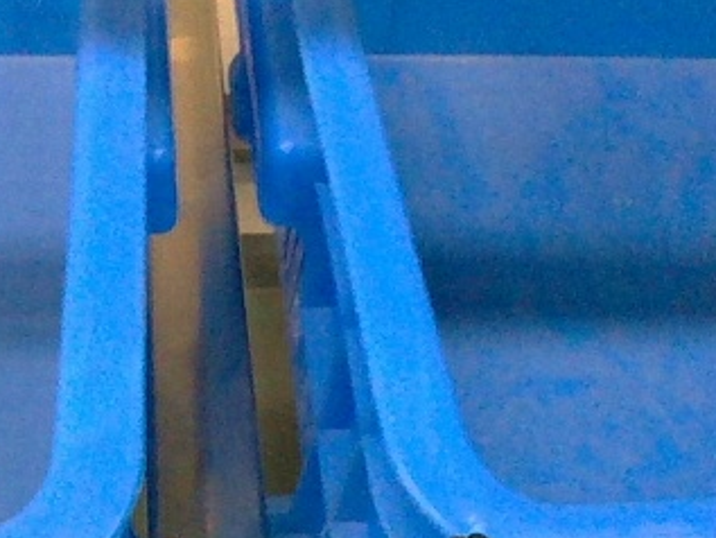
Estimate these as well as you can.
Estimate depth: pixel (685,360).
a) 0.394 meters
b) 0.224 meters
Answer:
a)
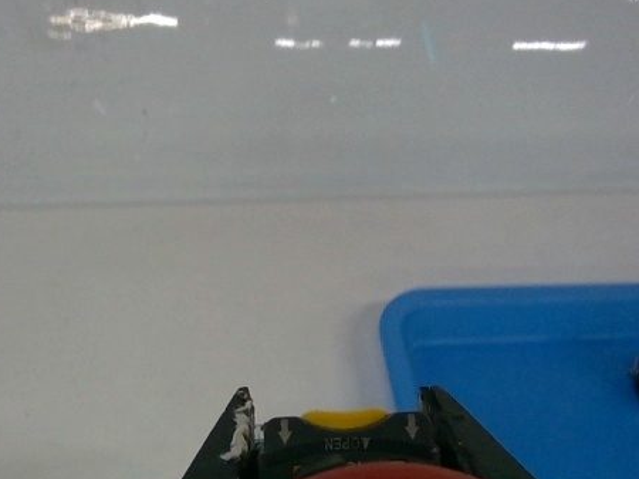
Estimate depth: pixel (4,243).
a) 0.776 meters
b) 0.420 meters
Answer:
b)
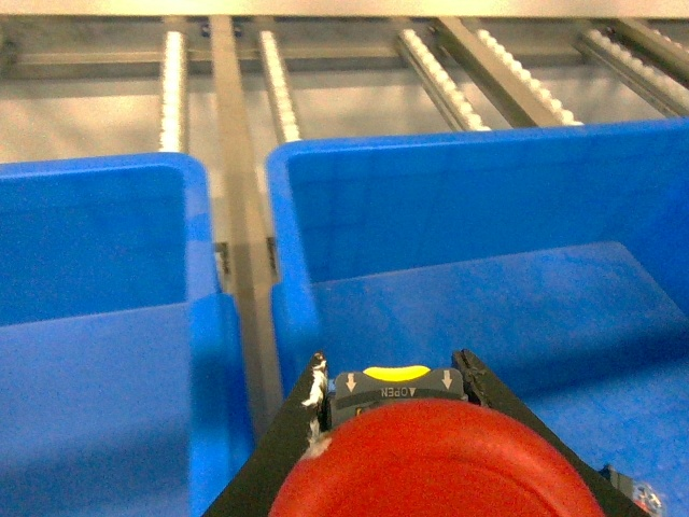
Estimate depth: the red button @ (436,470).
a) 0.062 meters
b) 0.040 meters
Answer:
a)
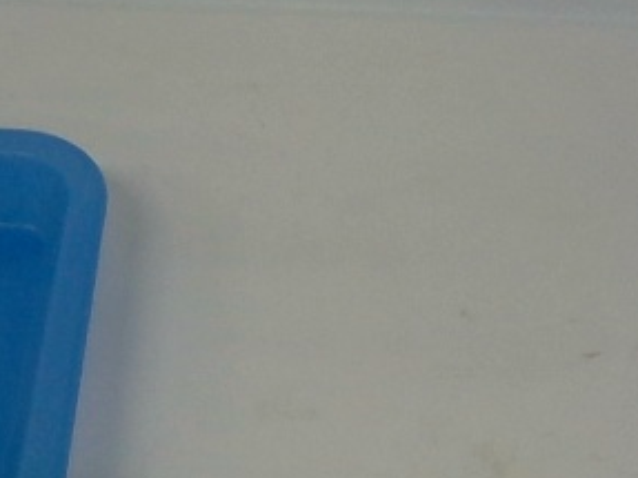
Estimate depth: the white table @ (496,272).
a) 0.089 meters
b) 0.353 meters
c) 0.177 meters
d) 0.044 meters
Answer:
b)
